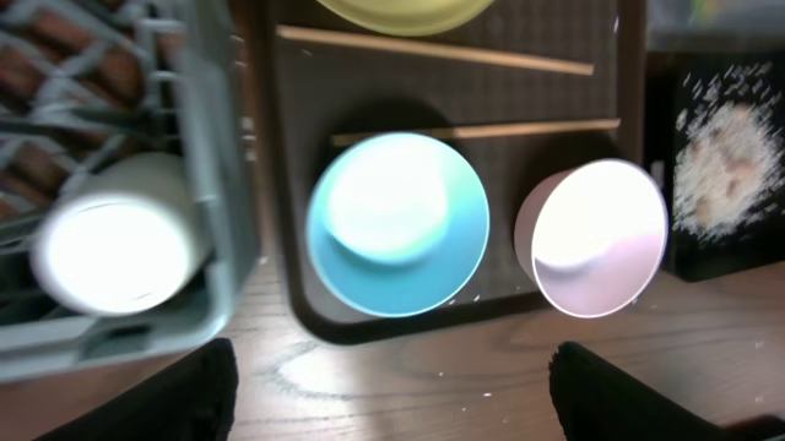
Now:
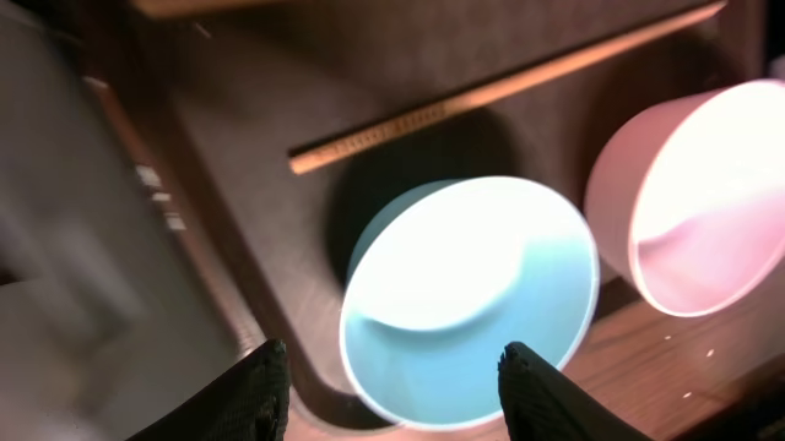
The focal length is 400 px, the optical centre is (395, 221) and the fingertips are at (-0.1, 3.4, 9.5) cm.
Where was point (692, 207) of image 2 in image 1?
[582, 249]
